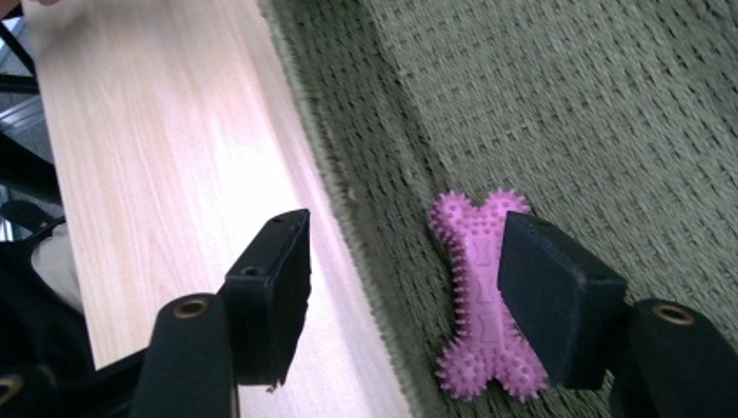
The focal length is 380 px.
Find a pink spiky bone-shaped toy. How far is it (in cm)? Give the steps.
Pixel: (481, 302)
Opposite edges: (479, 206), (492, 379)
Span in pixels = √((492 - 479)² + (379 - 206)²) = 173 px
Actual span ≈ 9.3 cm
Distance = focal length × actual span / span in pixels = 380 × 9.3 / 173 = 20.4 cm
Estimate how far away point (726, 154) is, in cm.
22.5
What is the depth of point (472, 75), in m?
0.266
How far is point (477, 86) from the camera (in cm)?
26.4
